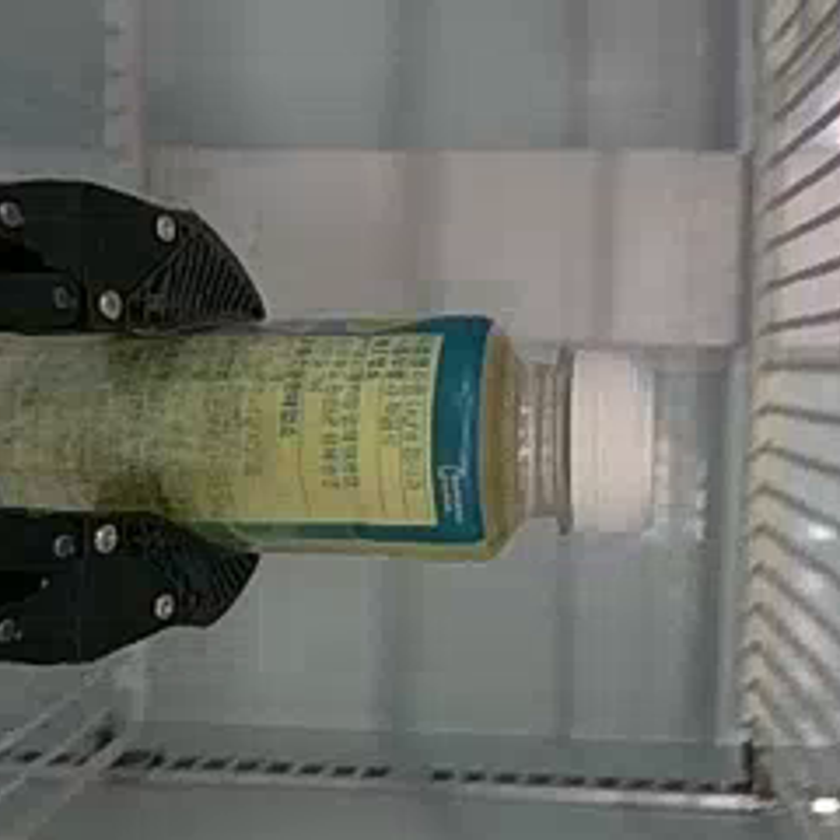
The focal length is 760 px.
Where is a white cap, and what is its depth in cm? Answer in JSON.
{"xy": [614, 379], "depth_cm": 15.5}
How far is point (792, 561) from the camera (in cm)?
29.9
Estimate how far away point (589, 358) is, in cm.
16.0
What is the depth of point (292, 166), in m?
0.34
